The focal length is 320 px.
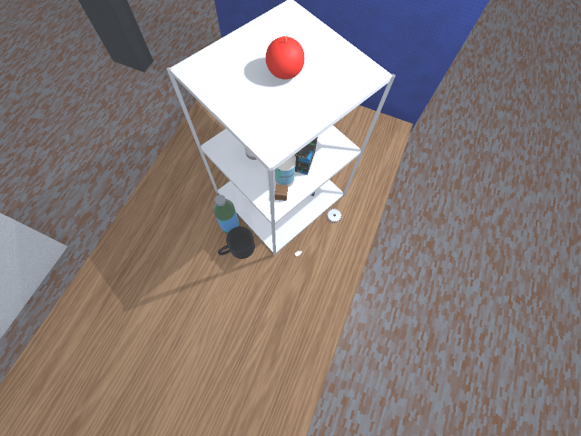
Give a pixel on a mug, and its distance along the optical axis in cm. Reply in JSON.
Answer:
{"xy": [239, 242], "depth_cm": 105.3}

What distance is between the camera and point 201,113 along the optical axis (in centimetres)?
125.3

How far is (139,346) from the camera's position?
3.049 feet

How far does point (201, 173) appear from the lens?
3.779 ft

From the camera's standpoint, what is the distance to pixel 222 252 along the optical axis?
1011 mm

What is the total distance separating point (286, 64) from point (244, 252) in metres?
0.573

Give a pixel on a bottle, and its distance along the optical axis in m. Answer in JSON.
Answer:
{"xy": [225, 213], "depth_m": 0.931}

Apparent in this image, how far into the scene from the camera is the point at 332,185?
3.723 ft

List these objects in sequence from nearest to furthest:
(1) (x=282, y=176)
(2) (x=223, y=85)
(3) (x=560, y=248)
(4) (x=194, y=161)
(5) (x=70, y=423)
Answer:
(2) (x=223, y=85) → (1) (x=282, y=176) → (5) (x=70, y=423) → (4) (x=194, y=161) → (3) (x=560, y=248)

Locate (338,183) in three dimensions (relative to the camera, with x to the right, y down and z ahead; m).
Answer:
(0.170, -0.125, 1.154)

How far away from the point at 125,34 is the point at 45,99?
2.222 feet

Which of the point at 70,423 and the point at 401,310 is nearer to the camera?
the point at 70,423

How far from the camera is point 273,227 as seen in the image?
0.803 metres

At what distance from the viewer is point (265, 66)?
2.106ft

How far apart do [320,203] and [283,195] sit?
336mm

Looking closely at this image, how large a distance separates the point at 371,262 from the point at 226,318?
0.945 meters

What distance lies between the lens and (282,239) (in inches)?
41.48

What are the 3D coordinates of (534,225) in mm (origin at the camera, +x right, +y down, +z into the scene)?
(1351, 43, 1792)

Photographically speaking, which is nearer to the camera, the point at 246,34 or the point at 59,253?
the point at 246,34
